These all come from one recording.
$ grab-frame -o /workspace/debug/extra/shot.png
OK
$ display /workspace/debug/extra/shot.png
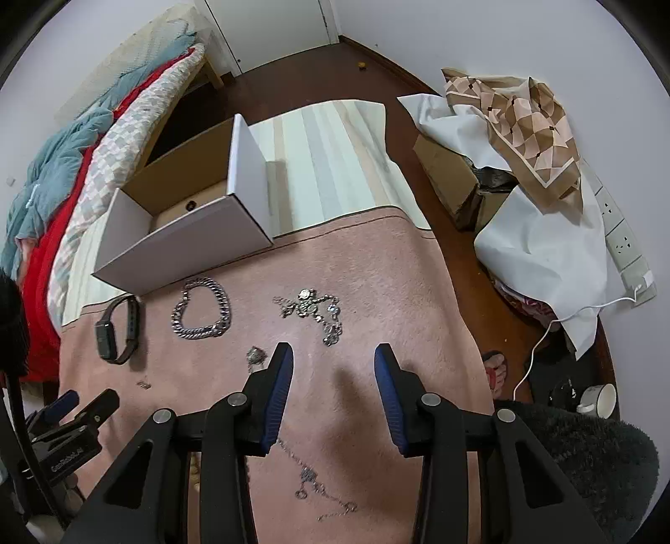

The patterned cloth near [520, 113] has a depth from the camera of thirty-seven centimetres.
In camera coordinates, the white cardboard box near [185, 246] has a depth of eighteen centimetres.
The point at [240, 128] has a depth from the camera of eighteen centimetres.
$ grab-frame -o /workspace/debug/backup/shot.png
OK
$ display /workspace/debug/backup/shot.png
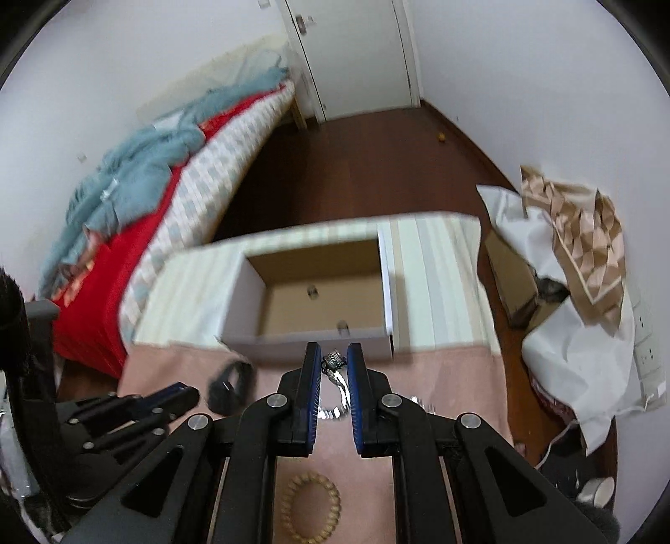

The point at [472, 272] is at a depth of thirty-two centimetres.
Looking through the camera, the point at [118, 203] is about fifty-six centimetres away.
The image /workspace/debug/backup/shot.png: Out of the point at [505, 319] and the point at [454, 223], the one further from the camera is the point at [505, 319].
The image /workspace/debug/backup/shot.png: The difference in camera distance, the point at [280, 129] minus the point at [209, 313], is one hundred seventy-three centimetres.
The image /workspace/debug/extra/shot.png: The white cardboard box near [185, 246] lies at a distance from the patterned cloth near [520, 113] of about sixty-eight centimetres.
